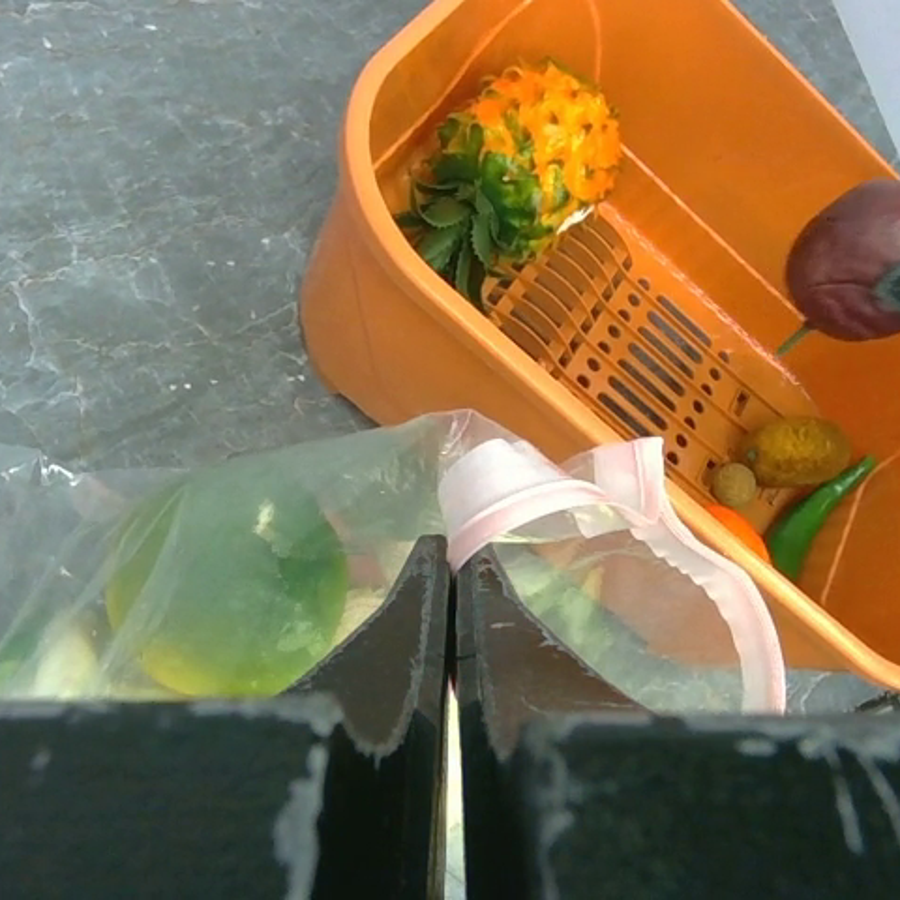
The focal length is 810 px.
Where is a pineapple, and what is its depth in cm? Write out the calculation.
Position in the image: (514, 179)
Opposite edges: (455, 113), (561, 230)
Span in the image = sqrt((561 - 455)^2 + (230 - 113)^2) = 158 px
True span: about 8.2 cm
Distance from the camera = focal length * true span / span in the image = 810 * 8.2 / 158 = 42.0 cm
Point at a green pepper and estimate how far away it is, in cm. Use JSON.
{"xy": [797, 525], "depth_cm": 50.3}
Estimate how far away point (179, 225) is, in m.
0.44
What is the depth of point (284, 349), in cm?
44.5
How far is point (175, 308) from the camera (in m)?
0.42
